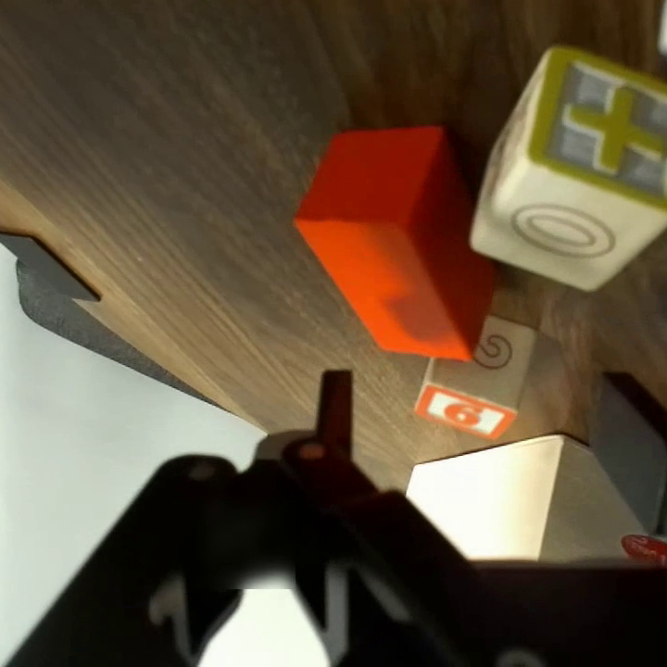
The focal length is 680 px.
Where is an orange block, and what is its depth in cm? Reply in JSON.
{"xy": [383, 219], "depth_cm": 14.4}
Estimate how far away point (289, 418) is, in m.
0.415
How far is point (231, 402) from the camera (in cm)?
42.6
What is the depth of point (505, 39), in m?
0.132
